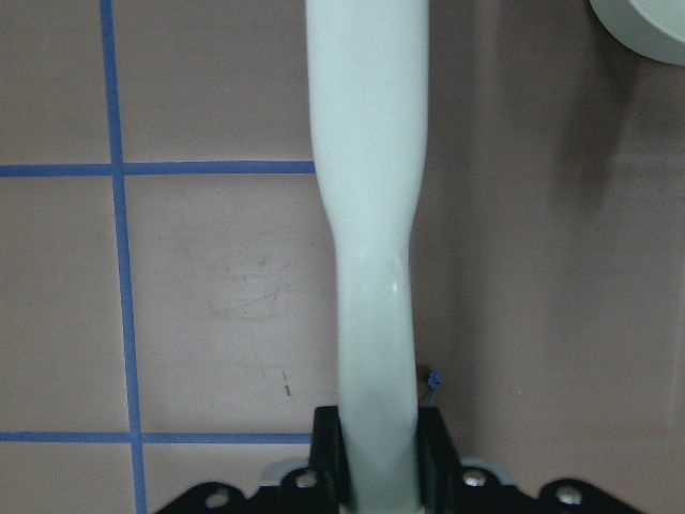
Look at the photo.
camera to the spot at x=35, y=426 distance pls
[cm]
about 44.8 cm

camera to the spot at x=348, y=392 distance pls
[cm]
about 14.6 cm

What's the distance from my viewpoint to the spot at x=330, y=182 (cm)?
about 15.6 cm

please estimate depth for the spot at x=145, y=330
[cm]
about 43.5 cm

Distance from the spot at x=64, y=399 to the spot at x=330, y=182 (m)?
about 0.408 m

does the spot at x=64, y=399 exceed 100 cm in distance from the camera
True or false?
false

